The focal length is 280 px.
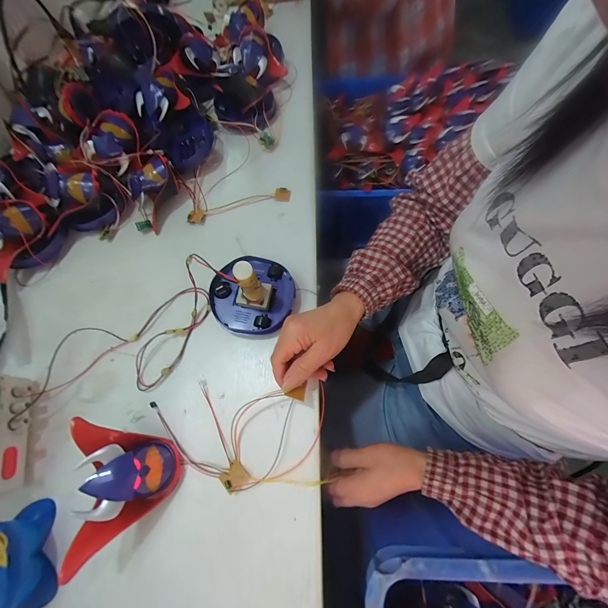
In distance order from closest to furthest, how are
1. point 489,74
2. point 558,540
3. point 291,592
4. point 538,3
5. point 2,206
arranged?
point 558,540 → point 291,592 → point 2,206 → point 489,74 → point 538,3

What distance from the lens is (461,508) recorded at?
29.0 centimetres

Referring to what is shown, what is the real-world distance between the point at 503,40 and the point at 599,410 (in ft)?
7.010

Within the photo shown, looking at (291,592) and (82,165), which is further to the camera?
(82,165)

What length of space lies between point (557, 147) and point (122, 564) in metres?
0.529

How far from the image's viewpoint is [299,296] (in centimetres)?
39.0

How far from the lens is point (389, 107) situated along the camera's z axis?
664mm

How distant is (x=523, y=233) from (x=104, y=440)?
42.8cm

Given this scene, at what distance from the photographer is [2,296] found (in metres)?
0.394

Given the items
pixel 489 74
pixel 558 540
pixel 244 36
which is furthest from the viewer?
pixel 489 74

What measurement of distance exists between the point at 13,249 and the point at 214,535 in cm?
47.1

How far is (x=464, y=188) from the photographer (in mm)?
318

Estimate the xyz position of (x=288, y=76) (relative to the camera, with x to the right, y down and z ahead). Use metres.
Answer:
(-0.031, -0.444, 0.545)

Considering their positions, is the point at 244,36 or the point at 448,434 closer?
the point at 448,434

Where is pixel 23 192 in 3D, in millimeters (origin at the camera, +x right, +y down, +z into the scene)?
(-412, -164, 411)

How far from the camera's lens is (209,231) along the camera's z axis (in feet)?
1.519

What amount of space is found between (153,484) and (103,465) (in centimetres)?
5.5

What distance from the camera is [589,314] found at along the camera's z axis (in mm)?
170

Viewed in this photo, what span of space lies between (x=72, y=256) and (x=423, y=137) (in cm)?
70.3

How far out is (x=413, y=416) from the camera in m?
0.444

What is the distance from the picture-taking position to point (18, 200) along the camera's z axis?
408mm

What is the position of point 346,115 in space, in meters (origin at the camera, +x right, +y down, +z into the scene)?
(0.115, -0.511, 0.758)

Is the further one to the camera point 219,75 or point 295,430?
point 219,75
